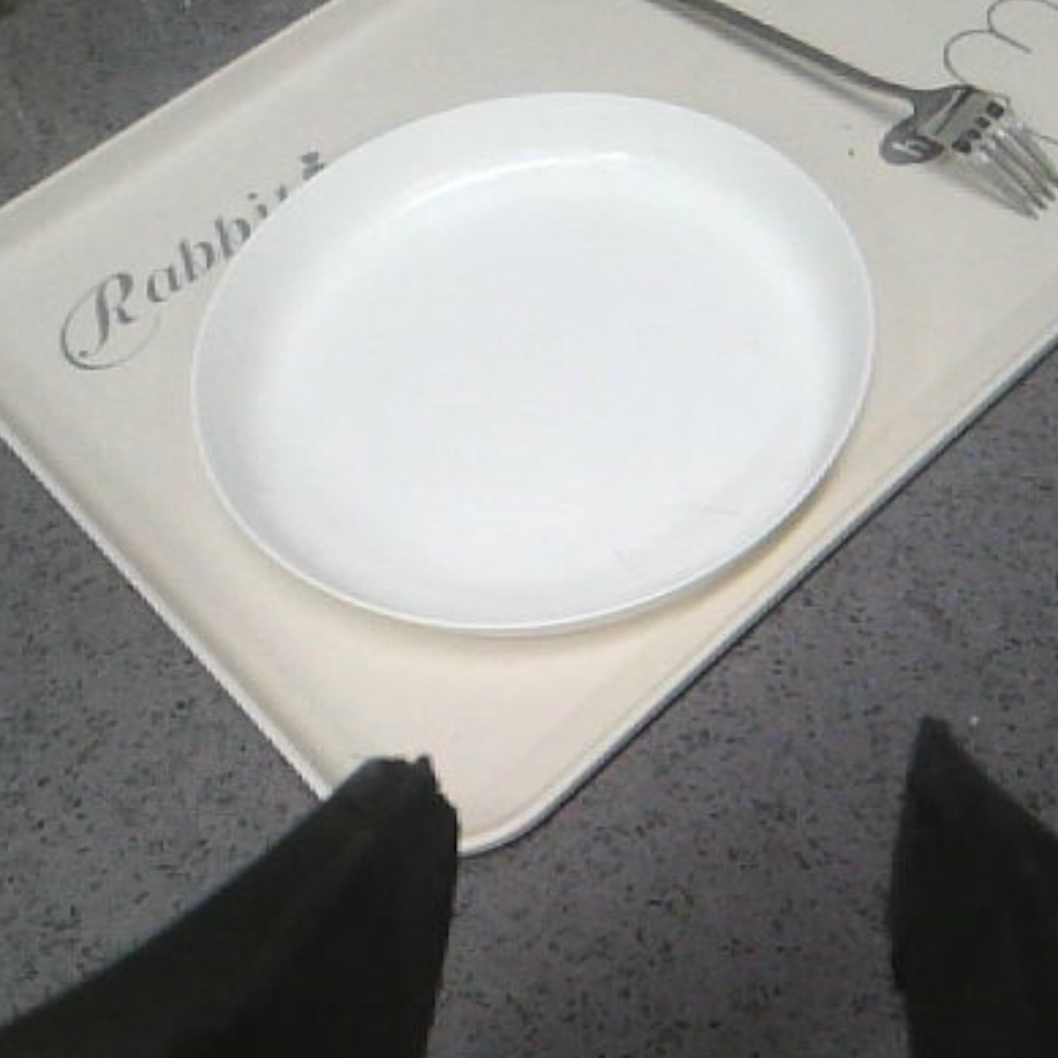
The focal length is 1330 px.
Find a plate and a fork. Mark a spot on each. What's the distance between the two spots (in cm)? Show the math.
Plate: pixel (537, 360), depth ≈ 37.6 cm
Fork: pixel (964, 121), depth ≈ 41.0 cm
Offset across the image ≈ 14.9 cm
Depth offset = 41.0 - 37.6 = 3.4 cm
Total distance = sqrt(offset across the image^2 + depth offset^2) = sqrt(14.9^2 + 3.4^2) = 15.3 cm
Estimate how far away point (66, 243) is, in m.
0.420
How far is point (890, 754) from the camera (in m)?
0.310
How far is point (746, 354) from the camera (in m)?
0.369
